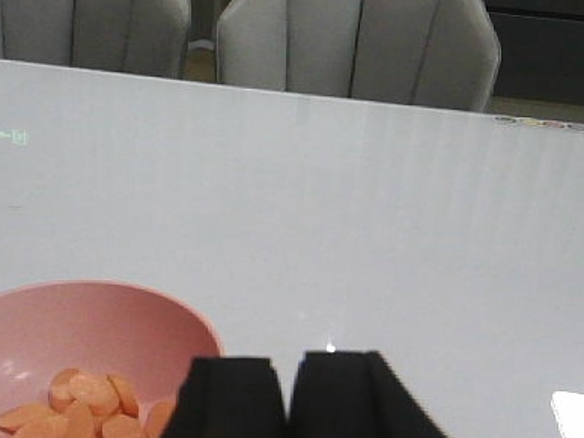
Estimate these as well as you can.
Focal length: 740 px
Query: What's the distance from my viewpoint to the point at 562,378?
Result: Looks like 44.5 centimeters.
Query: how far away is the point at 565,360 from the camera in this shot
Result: That's 46.3 centimeters.
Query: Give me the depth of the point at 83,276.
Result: I'd say 49.0 centimeters.
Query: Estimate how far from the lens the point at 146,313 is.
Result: 38.3 centimeters.
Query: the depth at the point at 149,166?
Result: Somewhere near 66.6 centimeters.
